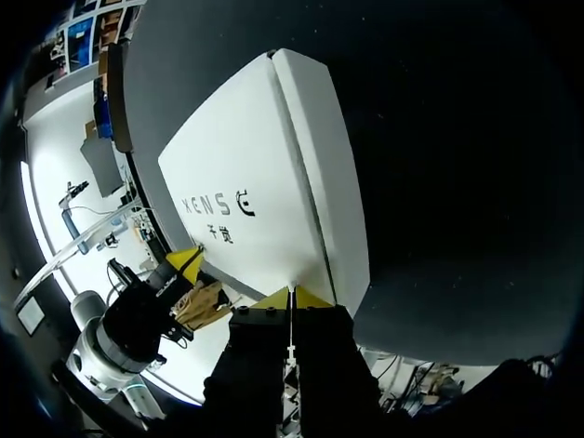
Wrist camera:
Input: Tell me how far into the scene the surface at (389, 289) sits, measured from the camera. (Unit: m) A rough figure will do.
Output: 0.12
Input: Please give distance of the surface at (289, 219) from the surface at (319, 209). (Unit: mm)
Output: 14
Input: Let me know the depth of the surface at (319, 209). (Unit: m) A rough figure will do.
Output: 0.08
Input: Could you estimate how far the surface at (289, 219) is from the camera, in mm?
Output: 84
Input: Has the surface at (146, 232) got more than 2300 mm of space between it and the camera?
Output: nope
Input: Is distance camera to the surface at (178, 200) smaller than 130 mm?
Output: nope
